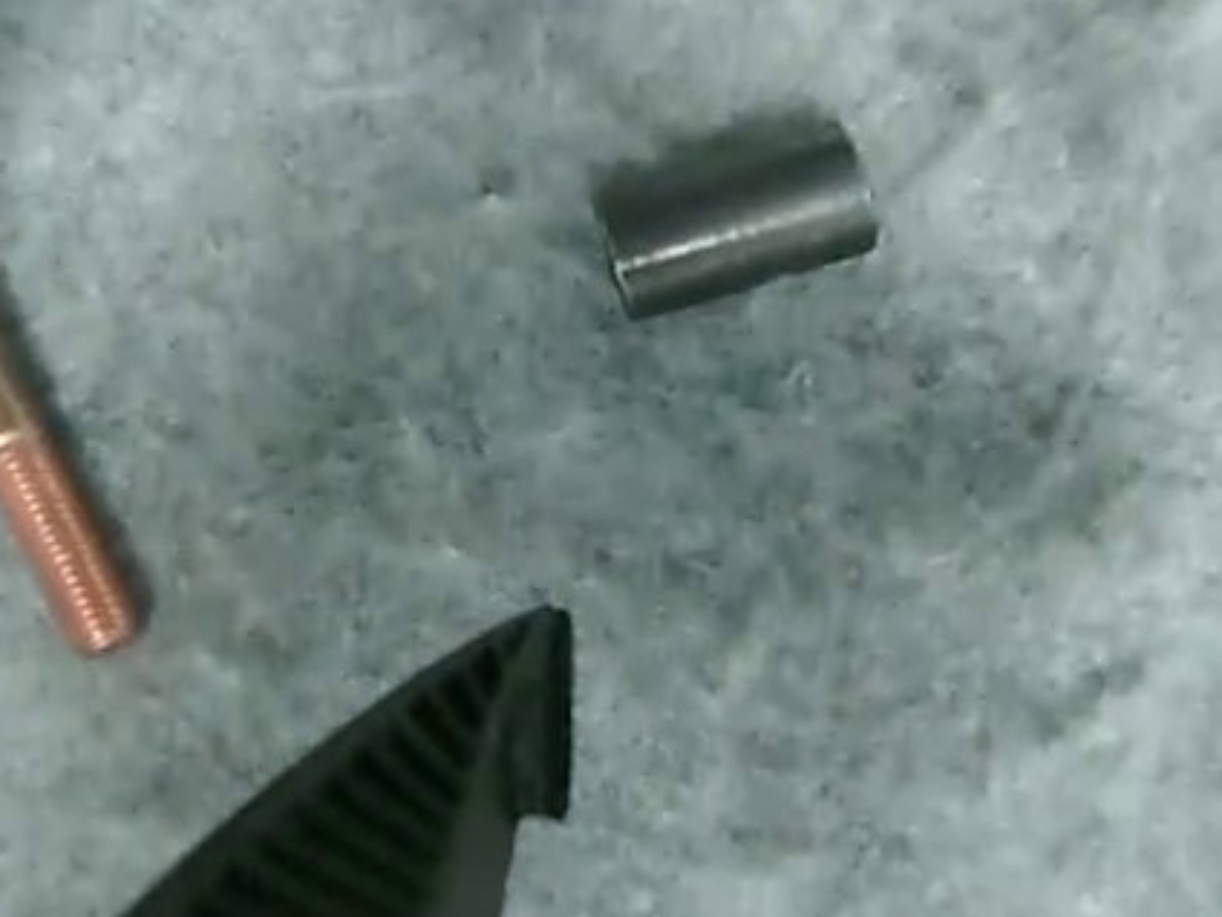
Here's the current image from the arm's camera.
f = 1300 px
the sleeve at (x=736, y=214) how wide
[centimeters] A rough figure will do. Looks like 3 centimeters.
